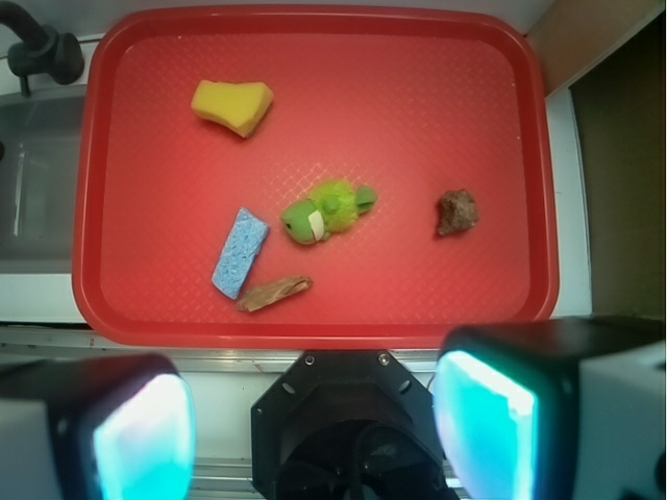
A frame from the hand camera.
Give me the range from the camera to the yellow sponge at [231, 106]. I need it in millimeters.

It's about 267 mm away.

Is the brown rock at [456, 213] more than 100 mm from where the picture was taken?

Yes.

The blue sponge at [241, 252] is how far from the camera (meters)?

It's about 0.267 m away.

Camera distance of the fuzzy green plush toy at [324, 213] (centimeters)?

Roughly 25.7 cm from the viewpoint.

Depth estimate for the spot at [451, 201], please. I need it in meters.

The camera is 0.273 m from the spot at [451, 201].

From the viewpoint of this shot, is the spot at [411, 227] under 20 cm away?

No.

